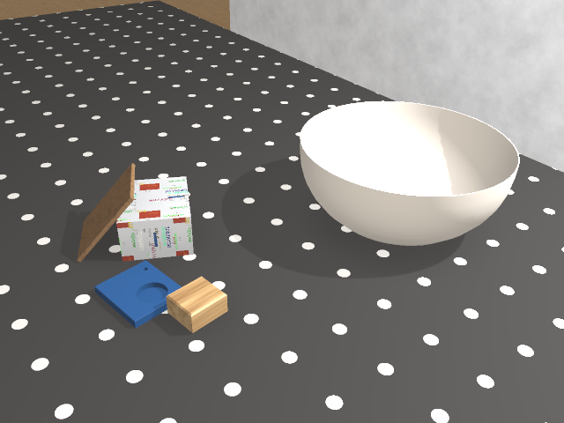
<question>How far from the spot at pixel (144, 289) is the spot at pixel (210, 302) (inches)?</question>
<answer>3.2 in</answer>
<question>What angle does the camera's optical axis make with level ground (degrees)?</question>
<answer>33 degrees</answer>
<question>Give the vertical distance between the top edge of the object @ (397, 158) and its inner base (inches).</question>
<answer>3.7 in</answer>
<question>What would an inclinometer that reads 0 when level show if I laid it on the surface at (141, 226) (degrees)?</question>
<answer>90 degrees</answer>
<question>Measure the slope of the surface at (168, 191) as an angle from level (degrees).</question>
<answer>0 degrees</answer>
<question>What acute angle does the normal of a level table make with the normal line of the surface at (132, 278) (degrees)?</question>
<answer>0 degrees</answer>
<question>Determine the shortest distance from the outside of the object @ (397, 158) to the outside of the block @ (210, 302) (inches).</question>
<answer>5.6 in</answer>
